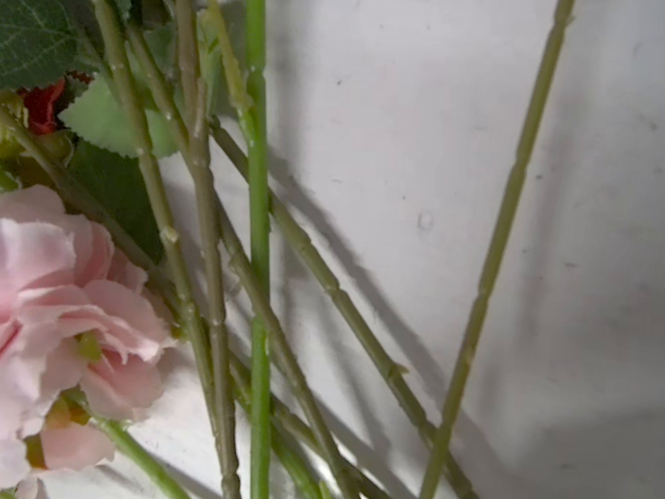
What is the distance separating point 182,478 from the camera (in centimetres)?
14.9

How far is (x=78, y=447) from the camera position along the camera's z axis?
13.0 cm

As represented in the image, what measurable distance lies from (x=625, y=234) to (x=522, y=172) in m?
0.025

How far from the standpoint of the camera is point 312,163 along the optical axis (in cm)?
13.3

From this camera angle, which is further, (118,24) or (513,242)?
(118,24)

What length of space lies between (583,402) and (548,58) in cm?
7.1

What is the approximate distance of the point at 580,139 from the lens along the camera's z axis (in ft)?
0.347

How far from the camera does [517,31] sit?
11.2cm

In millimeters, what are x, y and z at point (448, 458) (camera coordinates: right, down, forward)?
(28, 47, 112)

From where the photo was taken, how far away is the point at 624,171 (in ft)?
0.334

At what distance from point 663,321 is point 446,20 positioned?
0.079m

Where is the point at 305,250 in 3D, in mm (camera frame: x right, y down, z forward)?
(-7, 1, 128)

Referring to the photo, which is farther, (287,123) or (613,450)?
(287,123)

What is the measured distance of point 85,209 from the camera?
0.138 metres

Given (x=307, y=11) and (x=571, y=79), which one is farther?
(x=307, y=11)

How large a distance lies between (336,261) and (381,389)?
0.110ft

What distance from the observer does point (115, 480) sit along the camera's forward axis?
16.1 centimetres

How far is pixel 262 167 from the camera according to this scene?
0.129 m

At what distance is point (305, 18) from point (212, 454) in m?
0.119

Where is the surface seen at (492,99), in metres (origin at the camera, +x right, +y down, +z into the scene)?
(0.037, -0.032, 0.114)

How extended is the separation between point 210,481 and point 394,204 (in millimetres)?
96
